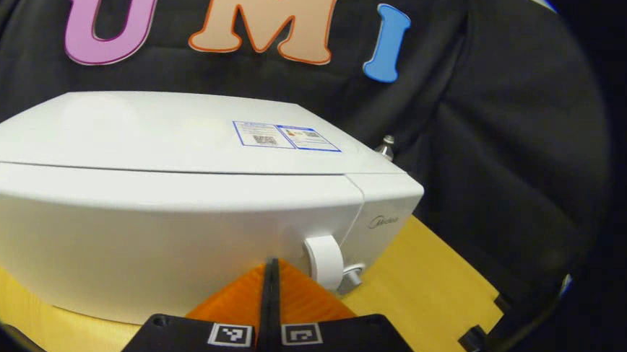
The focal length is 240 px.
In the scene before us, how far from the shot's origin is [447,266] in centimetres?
44.0

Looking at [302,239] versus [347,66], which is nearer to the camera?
[302,239]

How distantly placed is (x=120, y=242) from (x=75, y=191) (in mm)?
38

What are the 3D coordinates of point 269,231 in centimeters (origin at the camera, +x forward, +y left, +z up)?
(11.8, 2.3, -3.4)

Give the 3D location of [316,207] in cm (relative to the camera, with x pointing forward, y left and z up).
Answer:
(12.3, -0.2, -1.9)

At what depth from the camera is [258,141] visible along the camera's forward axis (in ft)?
0.552

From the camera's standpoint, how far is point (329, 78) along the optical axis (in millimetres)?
547

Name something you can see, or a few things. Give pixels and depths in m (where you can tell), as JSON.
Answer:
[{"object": "white microwave", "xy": [165, 218], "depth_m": 0.086}, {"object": "round white knob", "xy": [325, 260], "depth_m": 0.129}, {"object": "wooden table", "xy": [440, 289]}]

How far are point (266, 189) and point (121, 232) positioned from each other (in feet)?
0.256

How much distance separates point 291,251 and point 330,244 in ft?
0.080

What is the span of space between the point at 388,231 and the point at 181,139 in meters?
0.179

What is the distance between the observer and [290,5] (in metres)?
0.396

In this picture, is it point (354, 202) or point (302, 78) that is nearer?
point (354, 202)

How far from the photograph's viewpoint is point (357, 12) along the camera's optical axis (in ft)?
1.548

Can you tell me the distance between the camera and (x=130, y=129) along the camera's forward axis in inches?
5.00

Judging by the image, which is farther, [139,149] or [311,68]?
[311,68]

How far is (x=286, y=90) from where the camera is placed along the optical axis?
51.7cm

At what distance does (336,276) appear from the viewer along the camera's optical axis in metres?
0.130
